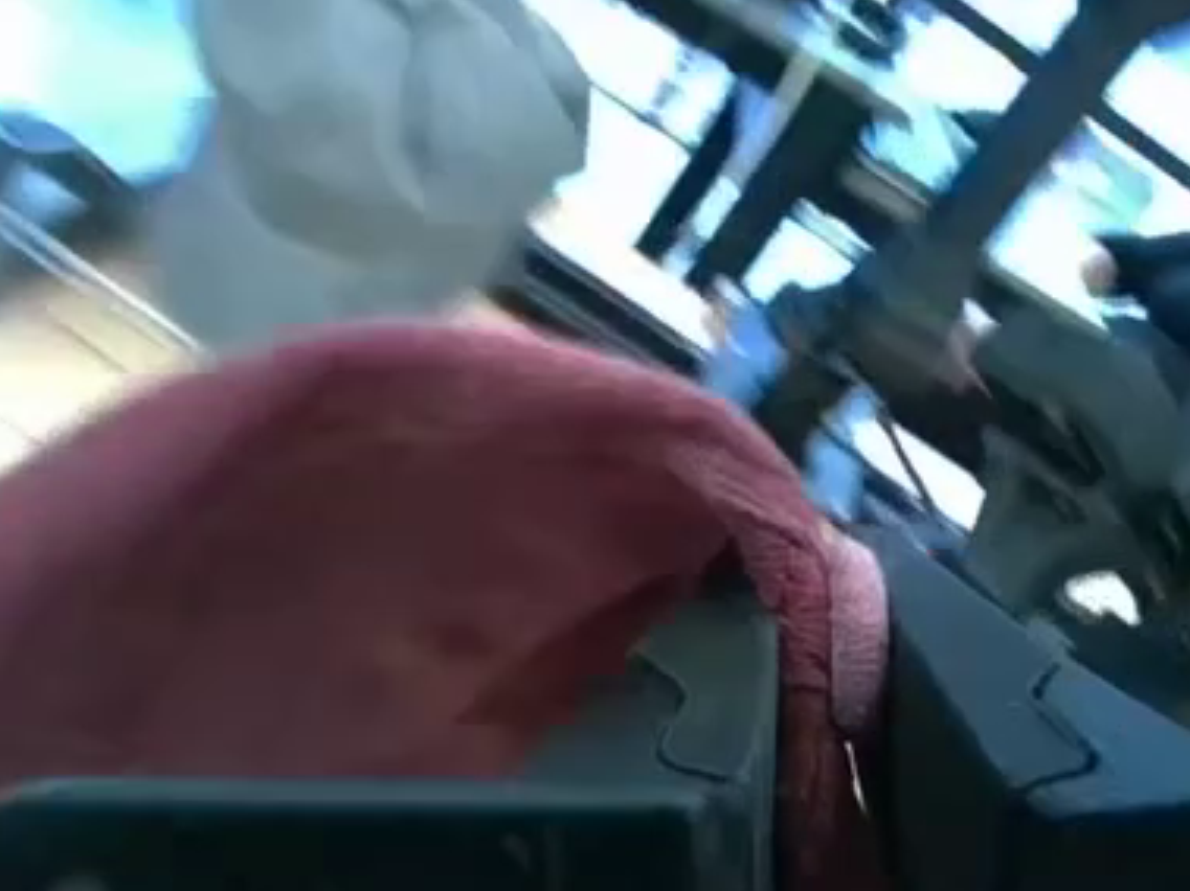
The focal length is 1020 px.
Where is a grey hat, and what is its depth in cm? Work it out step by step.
Position in the image: (400, 117)
Edges: (207, 118), (570, 174)
Span in pixels = √((570 − 207)² + (174 − 118)²) = 367 px
Actual span ≈ 16.4 cm
Depth = focal length × actual span / span in pixels = 1020 × 16.4 / 367 = 45.6 cm
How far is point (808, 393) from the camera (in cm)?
64.0
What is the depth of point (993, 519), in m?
0.321
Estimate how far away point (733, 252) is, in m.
1.103
